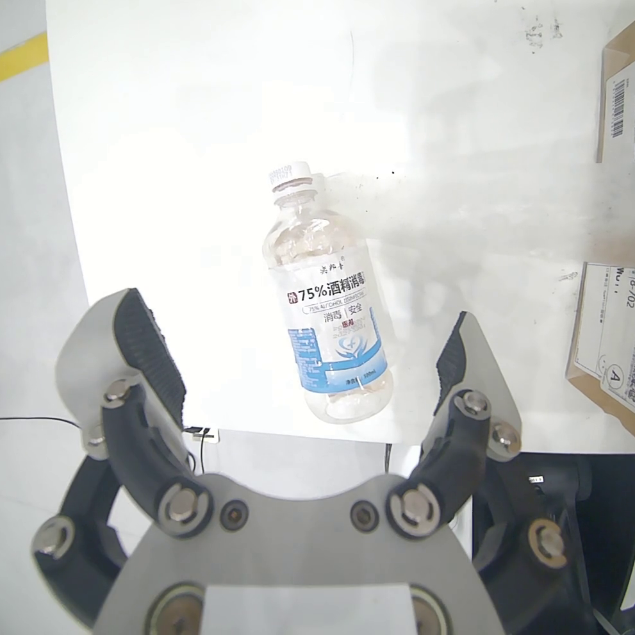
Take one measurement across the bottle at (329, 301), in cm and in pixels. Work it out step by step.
Actual size ~ 17.6 cm
Endpoints: (290, 164), (363, 418)
Size in the image = sqrt((363 - 290)**2 + (418 - 164)**2) = 264 px
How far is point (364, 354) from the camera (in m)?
0.200
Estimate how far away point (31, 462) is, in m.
1.332
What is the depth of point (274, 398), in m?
0.287
